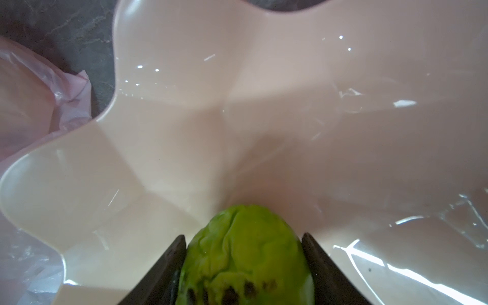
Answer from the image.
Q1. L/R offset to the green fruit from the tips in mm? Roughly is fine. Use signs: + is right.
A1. +3

